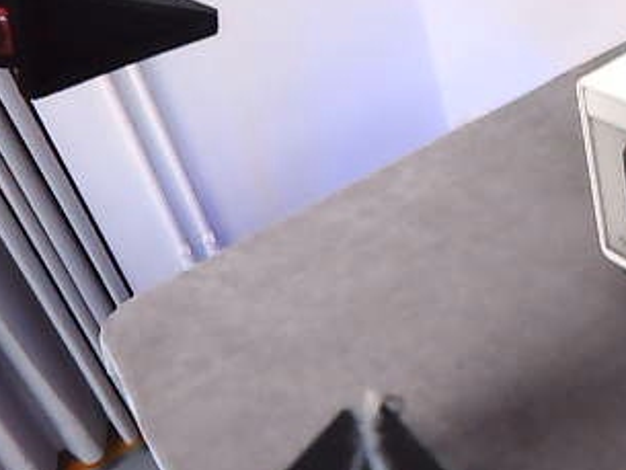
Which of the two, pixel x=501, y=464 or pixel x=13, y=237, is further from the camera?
pixel x=13, y=237
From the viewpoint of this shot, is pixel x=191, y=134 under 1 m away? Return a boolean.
false
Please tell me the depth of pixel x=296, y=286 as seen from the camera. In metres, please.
0.9
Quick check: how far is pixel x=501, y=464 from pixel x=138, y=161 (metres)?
1.1
